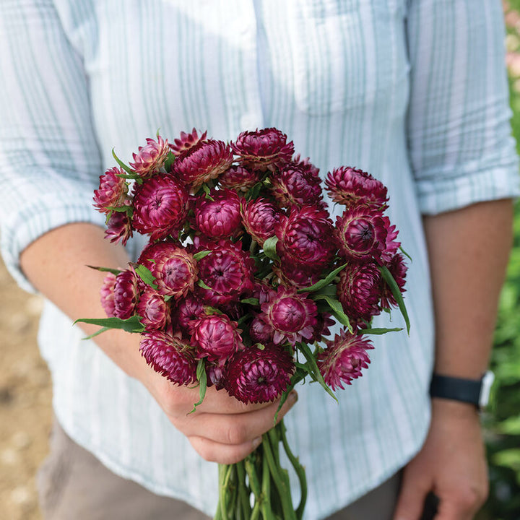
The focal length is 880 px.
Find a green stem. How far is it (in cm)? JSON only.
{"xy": [297, 469], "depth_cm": 71.5}
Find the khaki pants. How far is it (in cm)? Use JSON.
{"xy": [130, 500], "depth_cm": 87.4}
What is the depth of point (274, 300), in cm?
58.5
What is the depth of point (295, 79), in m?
0.756
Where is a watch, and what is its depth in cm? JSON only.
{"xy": [463, 388], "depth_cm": 89.7}
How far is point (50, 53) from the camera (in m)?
0.766
